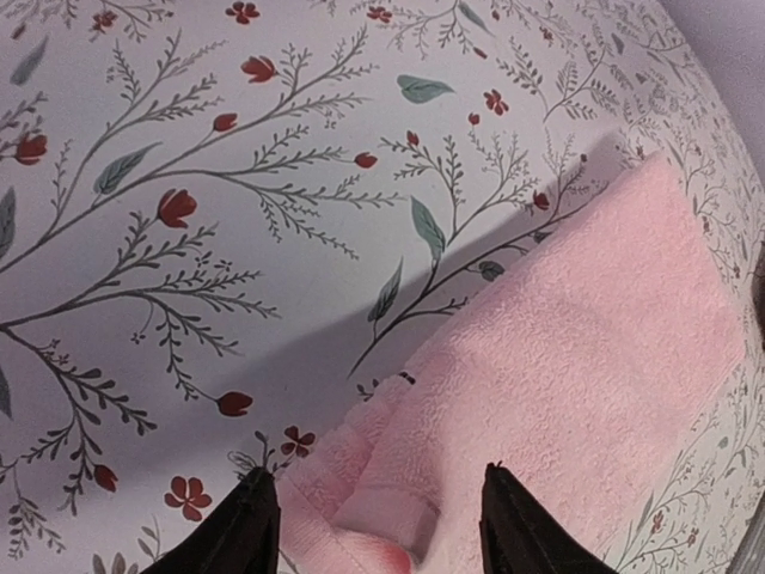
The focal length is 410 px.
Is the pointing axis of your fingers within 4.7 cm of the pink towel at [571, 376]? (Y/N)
N.

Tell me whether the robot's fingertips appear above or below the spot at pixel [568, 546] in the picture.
Above.

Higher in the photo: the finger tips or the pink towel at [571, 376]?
The pink towel at [571, 376].

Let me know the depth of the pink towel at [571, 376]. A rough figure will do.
Around 16 cm.

